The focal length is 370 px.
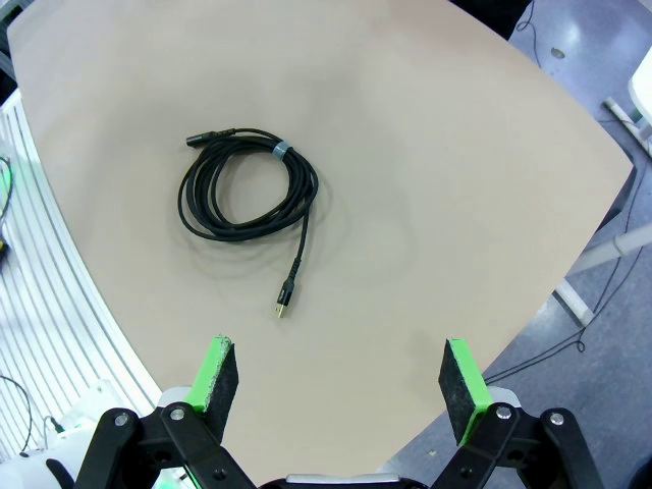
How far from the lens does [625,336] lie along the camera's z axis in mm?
1110

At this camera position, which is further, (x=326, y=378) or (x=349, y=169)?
(x=349, y=169)

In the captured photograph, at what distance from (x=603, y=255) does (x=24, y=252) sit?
136.7cm

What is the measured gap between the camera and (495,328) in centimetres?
32.8

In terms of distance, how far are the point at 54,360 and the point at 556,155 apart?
810 mm

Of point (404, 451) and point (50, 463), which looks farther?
point (404, 451)

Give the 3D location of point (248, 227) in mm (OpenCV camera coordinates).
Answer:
(-77, -23, 356)

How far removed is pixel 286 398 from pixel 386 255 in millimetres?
167

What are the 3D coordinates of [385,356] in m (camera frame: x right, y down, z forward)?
(0.055, 0.097, 0.331)

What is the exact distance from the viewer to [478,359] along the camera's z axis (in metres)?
0.322

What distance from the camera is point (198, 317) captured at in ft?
1.150

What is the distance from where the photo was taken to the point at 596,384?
1087mm

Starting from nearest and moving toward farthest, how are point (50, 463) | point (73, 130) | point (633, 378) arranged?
point (50, 463) → point (73, 130) → point (633, 378)

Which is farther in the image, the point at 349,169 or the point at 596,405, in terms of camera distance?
the point at 596,405

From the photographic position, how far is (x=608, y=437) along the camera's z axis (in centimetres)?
102.7

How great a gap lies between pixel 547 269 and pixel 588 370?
3.845ft

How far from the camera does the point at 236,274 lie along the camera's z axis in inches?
14.08

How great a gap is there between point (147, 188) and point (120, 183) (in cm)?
4.3

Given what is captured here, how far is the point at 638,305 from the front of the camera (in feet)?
3.701

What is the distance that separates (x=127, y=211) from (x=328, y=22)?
0.349 metres

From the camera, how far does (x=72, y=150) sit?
414 mm

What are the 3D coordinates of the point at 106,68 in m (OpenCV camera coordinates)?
(-0.337, -0.280, 0.444)

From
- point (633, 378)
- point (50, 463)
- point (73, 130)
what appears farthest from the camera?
point (633, 378)
